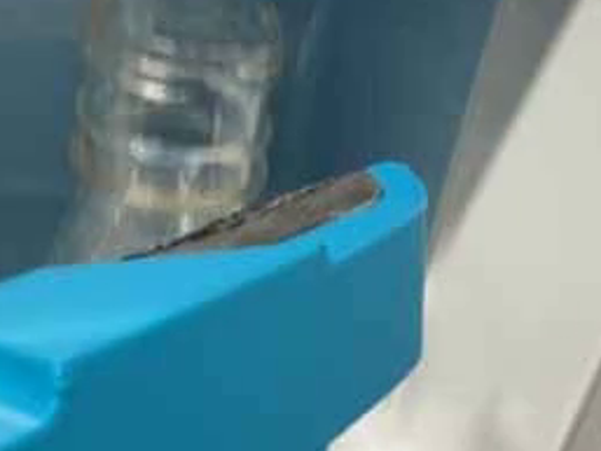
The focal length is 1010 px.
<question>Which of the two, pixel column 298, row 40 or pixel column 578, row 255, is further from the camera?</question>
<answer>Pixel column 298, row 40.</answer>
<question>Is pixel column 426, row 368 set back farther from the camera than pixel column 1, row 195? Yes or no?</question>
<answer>No.</answer>
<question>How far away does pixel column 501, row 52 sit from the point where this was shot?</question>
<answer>24.0cm.</answer>
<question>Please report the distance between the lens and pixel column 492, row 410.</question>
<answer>24.1cm.</answer>
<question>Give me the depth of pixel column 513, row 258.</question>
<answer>23.5cm.</answer>
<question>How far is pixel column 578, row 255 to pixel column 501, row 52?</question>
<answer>5.6cm.</answer>
